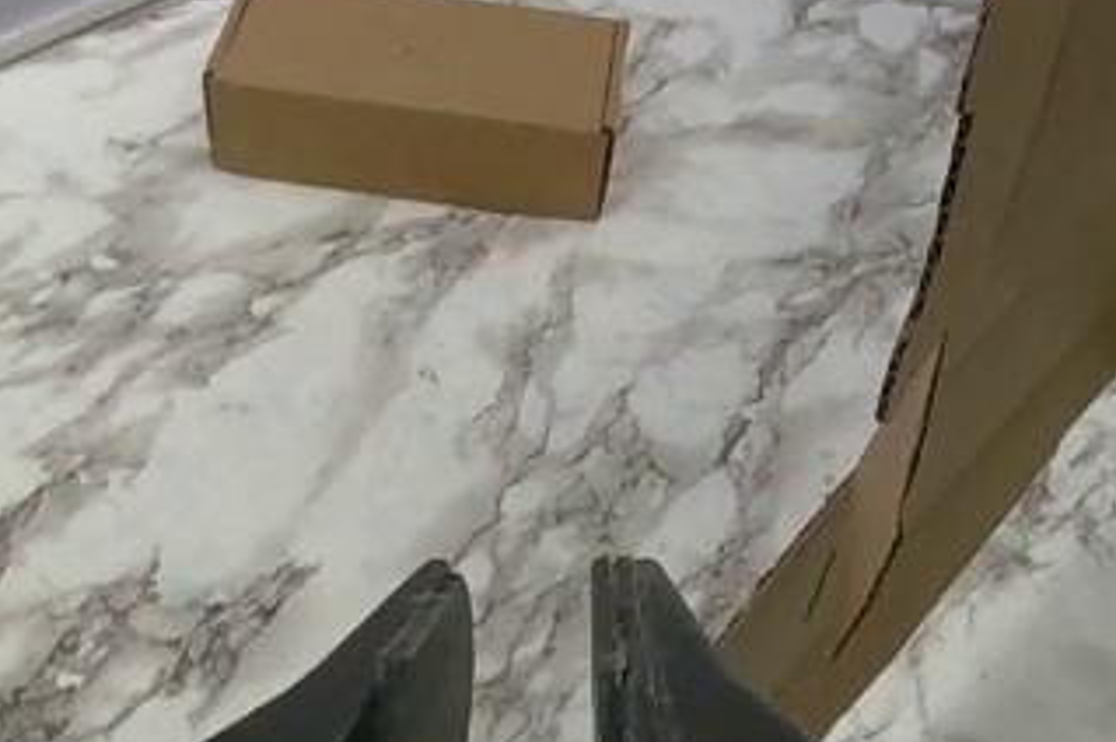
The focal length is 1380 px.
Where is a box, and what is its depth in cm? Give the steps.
Position in the image: (341, 85)
Endpoints: (209, 66), (618, 124)
Size in the image = sqrt((618 - 209)**2 + (124 - 66)**2) = 413 px
True size ~ 18.2 cm
Depth = focal length * true size / size in the image = 1380 * 18.2 / 413 = 60.8 cm
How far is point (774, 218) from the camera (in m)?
0.657
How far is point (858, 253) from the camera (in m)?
0.646
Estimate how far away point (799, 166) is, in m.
0.687
